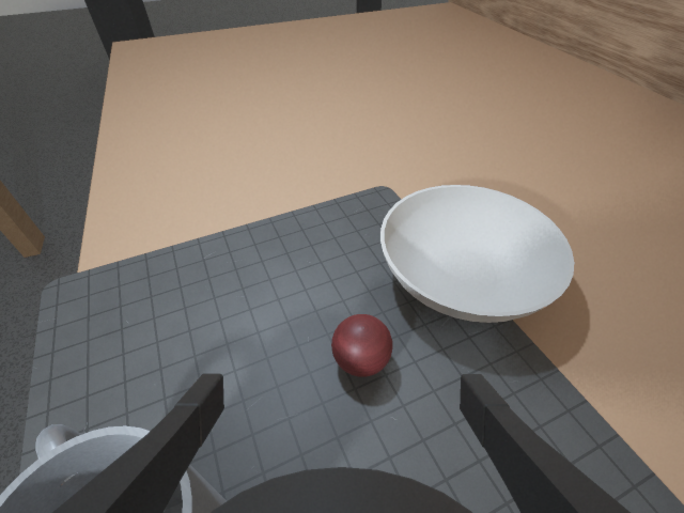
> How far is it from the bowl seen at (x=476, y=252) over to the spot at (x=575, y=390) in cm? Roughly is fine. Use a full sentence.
In the real scene, the bowl seen at (x=476, y=252) and the spot at (x=575, y=390) are separated by 14 cm, point to point.
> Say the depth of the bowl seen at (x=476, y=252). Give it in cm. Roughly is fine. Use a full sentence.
The distance between the lens and the bowl seen at (x=476, y=252) is 35 cm.
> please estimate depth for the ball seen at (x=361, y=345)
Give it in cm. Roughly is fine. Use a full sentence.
The estimated depth of the ball seen at (x=361, y=345) from the camera is 25 cm.
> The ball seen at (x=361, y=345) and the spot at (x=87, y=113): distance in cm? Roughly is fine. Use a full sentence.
The distance separating the ball seen at (x=361, y=345) and the spot at (x=87, y=113) is roughly 235 cm.
